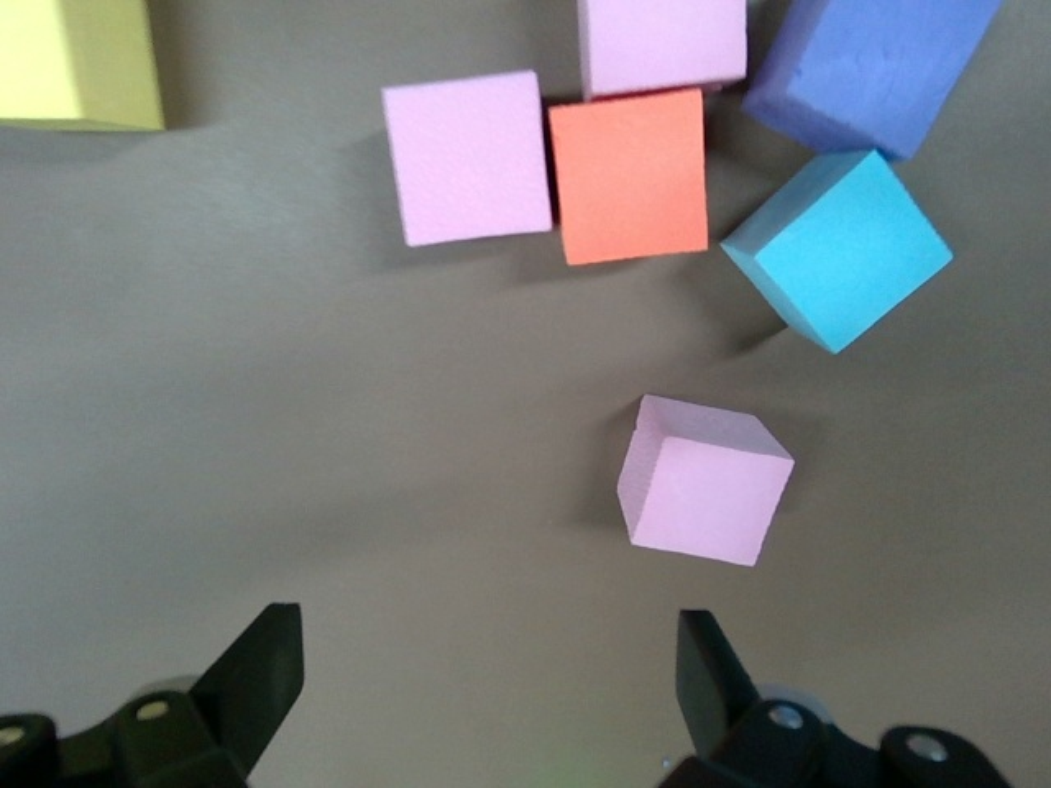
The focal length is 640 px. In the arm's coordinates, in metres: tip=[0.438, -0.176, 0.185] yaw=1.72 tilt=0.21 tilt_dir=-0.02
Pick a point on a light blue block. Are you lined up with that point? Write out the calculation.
Light blue block: at (841, 245)
Where the gripper would land: (524, 410)
Offset right in the image ≈ 0.136 m
Offset up in the image ≈ 0.090 m
Image right, in the arm's axes = (cos(yaw), sin(yaw)) = (cos(1.72), sin(1.72)) = (-0.149, 0.989)
Image up, in the arm's axes = (-sin(yaw), cos(yaw)) = (-0.989, -0.149)
Move = offset right · image right + offset up · image up = 0.136 · (-0.149, 0.989) + 0.090 · (-0.989, -0.149) = (-0.109, 0.121) m
Goal = tip + move = (0.438, -0.176) + (-0.109, 0.121) = (0.329, -0.055) m
Distance to move = √((-0.109)² + 0.121²) = 0.163 m
Lined up (within 0.02 m)? 0.163 ≥ 0.02, so no
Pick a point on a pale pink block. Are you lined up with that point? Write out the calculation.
Pale pink block: at (641, 45)
Where the gripper would land: (524, 410)
Offset right in the image ≈ 0.050 m
Offset up in the image ≈ 0.165 m
Image right, in the arm's axes = (cos(yaw), sin(yaw)) = (cos(1.72), sin(1.72)) = (-0.149, 0.989)
Image up, in the arm's axes = (-sin(yaw), cos(yaw)) = (-0.989, -0.149)
Move = offset right · image right + offset up · image up = 0.050 · (-0.149, 0.989) + 0.165 · (-0.989, -0.149) = (-0.171, 0.025) m
Goal = tip + move = (0.438, -0.176) + (-0.171, 0.025) = (0.267, -0.151) m
Distance to move = √((-0.171)² + 0.025²) = 0.173 m
Lined up (within 0.02 m)? 0.173 ≥ 0.02, so no
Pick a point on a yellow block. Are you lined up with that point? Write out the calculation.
Yellow block: at (78, 73)
Where the gripper would land: (524, 410)
Offset right in the image ≈ -0.175 m
Offset up in the image ≈ 0.162 m
Image right, in the arm's axes = (cos(yaw), sin(yaw)) = (cos(1.72), sin(1.72)) = (-0.149, 0.989)
Image up, in the arm's axes = (-sin(yaw), cos(yaw)) = (-0.989, -0.149)
Move = offset right · image right + offset up · image up = -0.175 · (-0.149, 0.989) + 0.162 · (-0.989, -0.149) = (-0.134, -0.197) m
Goal = tip + move = (0.438, -0.176) + (-0.134, -0.197) = (0.304, -0.373) m
Distance to move = √((-0.134)² + (-0.197)²) = 0.238 m
Lined up (within 0.02 m)? 0.238 ≥ 0.02, so no
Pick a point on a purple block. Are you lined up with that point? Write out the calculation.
Purple block: at (859, 74)
Where the gripper would land: (524, 410)
Offset right in the image ≈ 0.133 m
Offset up in the image ≈ 0.154 m
Image right, in the arm's axes = (cos(yaw), sin(yaw)) = (cos(1.72), sin(1.72)) = (-0.149, 0.989)
Image up, in the arm's axes = (-sin(yaw), cos(yaw)) = (-0.989, -0.149)
Move = offset right · image right + offset up · image up = 0.133 · (-0.149, 0.989) + 0.154 · (-0.989, -0.149) = (-0.172, 0.109) m
Goal = tip + move = (0.438, -0.176) + (-0.172, 0.109) = (0.266, -0.067) m
Distance to move = √((-0.172)² + 0.109²) = 0.204 m
Lined up (within 0.02 m)? 0.204 ≥ 0.02, so no
